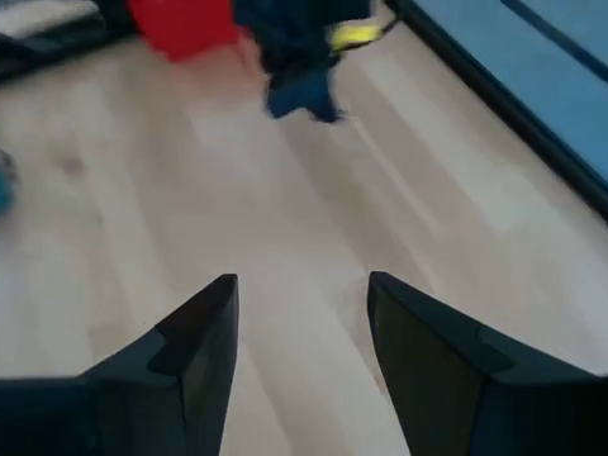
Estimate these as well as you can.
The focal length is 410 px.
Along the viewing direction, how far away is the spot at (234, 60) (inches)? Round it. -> 22 in
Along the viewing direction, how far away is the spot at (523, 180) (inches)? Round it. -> 19 in
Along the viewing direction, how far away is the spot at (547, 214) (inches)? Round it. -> 18 in
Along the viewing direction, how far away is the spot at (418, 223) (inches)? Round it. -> 18 in
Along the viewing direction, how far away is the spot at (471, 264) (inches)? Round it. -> 17 in
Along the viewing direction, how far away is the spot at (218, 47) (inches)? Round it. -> 23 in
